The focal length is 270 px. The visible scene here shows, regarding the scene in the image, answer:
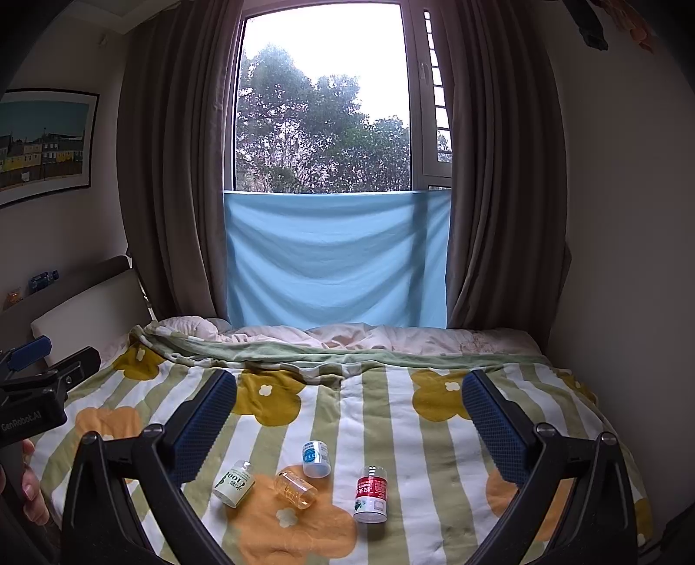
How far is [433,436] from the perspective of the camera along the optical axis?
575mm

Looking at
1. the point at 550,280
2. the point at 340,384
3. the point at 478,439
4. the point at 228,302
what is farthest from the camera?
the point at 228,302

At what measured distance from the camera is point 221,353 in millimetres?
866

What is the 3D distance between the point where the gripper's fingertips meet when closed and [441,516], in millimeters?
519

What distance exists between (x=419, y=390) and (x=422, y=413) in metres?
0.085

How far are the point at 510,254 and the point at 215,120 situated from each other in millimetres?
1360

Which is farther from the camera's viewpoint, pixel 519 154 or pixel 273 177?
pixel 273 177

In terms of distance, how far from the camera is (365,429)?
24.61 inches

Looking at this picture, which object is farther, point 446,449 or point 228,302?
point 228,302

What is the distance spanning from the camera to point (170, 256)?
3.181 ft

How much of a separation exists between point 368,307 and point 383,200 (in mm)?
514

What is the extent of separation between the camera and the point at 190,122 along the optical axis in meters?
0.775

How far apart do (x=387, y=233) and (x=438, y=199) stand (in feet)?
0.949

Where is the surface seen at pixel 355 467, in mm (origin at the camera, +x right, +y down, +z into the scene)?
(17, 393, 528)

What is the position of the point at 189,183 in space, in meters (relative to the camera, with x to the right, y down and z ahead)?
(-0.644, -0.466, 0.876)

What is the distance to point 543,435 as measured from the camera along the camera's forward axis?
0.061m

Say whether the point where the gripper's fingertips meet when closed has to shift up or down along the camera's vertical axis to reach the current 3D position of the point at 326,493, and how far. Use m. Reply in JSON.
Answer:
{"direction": "down", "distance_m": 0.387}

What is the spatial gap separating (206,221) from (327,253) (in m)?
0.569

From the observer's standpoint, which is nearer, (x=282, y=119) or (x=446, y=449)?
(x=446, y=449)

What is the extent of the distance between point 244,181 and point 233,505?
125.9 cm

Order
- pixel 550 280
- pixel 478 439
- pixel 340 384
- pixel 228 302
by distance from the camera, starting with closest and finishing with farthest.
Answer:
pixel 478 439
pixel 340 384
pixel 550 280
pixel 228 302

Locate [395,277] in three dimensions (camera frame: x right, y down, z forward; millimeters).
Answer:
(223, -92, 1237)

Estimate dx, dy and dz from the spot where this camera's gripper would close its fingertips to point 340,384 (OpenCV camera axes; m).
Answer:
(-0.022, 0.234, 0.668)

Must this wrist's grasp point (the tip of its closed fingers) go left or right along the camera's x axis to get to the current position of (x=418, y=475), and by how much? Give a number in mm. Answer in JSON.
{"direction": "right", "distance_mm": 162}

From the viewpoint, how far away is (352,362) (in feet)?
2.789

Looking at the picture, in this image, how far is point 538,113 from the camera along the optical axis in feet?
2.259

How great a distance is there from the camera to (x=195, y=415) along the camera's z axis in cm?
7.8
